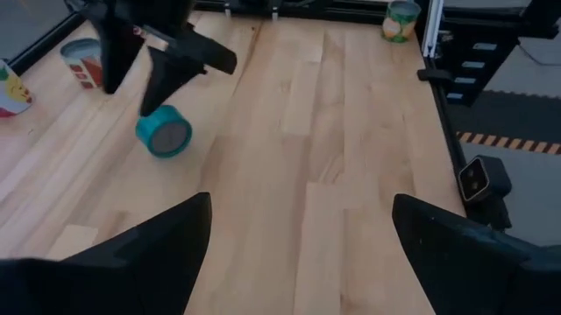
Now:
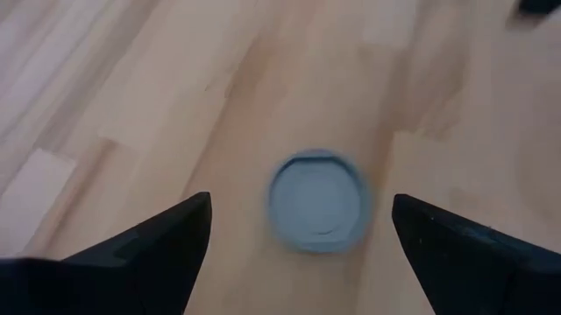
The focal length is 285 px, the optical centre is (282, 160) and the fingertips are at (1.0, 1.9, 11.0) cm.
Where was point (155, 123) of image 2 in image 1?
[154, 197]
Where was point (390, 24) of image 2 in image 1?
[298, 120]
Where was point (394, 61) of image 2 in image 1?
[302, 143]
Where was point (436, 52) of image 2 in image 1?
[326, 134]
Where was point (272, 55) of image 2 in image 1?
[227, 146]
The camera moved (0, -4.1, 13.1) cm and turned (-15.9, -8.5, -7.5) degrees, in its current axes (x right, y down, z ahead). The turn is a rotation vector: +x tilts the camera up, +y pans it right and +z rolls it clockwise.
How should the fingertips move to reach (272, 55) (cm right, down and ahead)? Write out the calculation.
Same point in image 1: (227, 146)
Lens distortion: small
With the camera's turn undone = (227, 146) rotated by (15.9, 8.5, 7.5) degrees = (276, 60)
Parallax in y = 60 - 55 = 5 px, too small to triangulate
Estimated depth ~ 24.8 cm
Right of the camera = (x - centre x) * depth / focal length = (272 - 282) * 24.8 / 285 = -0.9 cm
Down from the camera = (y - centre y) * depth / focal length = (55 - 160) * 24.8 / 285 = -9.1 cm
From the fingertips = (right, down, depth) - fingertips = (-0.9, -9.1, 24.8) - (1.0, 1.9, 11.0) = (-1.9, -11.0, 13.8) cm
Is that point where the fingertips would close? no
